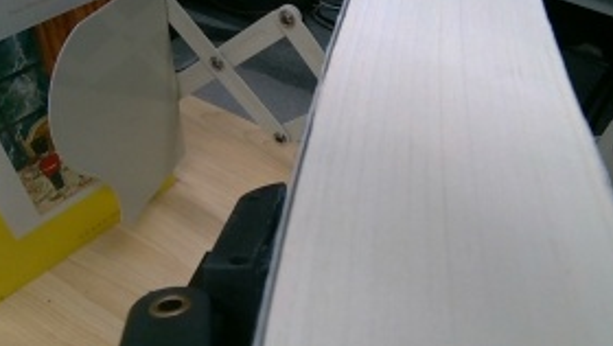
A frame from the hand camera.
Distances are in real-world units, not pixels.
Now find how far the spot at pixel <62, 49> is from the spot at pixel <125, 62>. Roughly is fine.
~4 cm
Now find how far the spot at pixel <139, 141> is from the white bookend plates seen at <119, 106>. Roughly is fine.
~3 cm
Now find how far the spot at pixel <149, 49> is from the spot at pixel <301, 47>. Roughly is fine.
~9 cm
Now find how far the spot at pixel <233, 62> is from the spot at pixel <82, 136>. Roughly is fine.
~9 cm
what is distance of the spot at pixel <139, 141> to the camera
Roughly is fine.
~30 cm
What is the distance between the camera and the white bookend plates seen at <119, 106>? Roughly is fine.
~27 cm
